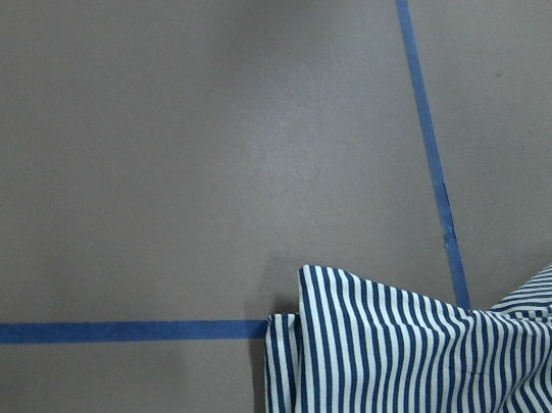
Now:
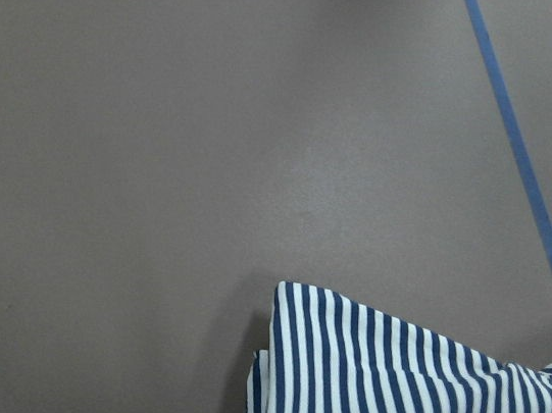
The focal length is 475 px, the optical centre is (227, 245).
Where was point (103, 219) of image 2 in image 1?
[74, 143]
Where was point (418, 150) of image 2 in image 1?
[335, 97]
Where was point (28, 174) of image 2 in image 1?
[13, 106]
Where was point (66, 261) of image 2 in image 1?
[45, 174]
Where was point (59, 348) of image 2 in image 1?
[40, 238]
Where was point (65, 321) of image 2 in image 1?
[45, 219]
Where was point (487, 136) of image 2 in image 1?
[394, 87]
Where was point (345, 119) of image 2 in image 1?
[276, 70]
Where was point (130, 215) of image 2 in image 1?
[95, 141]
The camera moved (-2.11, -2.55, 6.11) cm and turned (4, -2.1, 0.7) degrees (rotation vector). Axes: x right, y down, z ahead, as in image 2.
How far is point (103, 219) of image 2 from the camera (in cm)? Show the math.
Same point in image 1: (74, 143)
Lens distortion: small
With the camera's turn undone = (74, 143) rotated by (-4, 2.1, -0.7) degrees = (94, 180)
Shift in y = 180 - 219 = -39 px
Pixels from centre = 180 - 245 = -65 px
Depth = (focal length · move down - pixels from centre · move ahead) / shift = (475 · (-2.55) - (-65) · 6.11) / (-39) = (-1211.25 - (-397.15)) / (-39) = -814.1 / (-39) = 20.9 cm
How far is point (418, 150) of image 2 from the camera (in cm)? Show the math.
Same point in image 1: (335, 97)
Lens distortion: small
With the camera's turn undone = (335, 97) rotated by (-4, 2.1, -0.7) degrees = (350, 130)
Shift in x = 350 - 418 = -68 px
Pixels from centre = 350 - 227 = 123 px
Depth = (focal length · move right - pixels from centre · move ahead) / shift = (475 · (-2.11) - 123 · 6.11) / (-68) = (-1002.25 - 751.53) / (-68) = -1753.78 / (-68) = 25.8 cm
